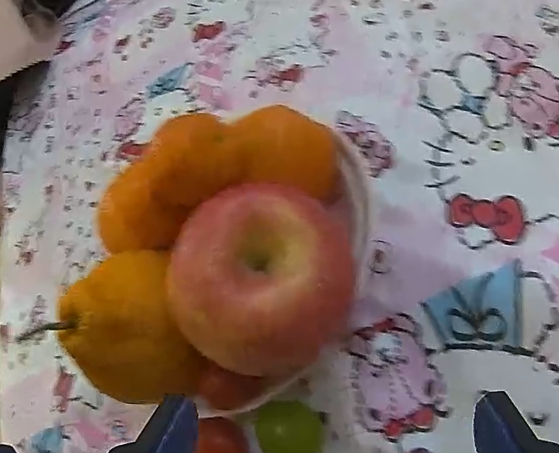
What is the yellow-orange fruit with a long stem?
a pear

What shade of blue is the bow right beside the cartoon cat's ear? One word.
Red

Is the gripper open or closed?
It's open

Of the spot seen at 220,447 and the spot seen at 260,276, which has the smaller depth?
Between the spot seen at 220,447 and the spot seen at 260,276, the one closer to the camera is the spot seen at 260,276.

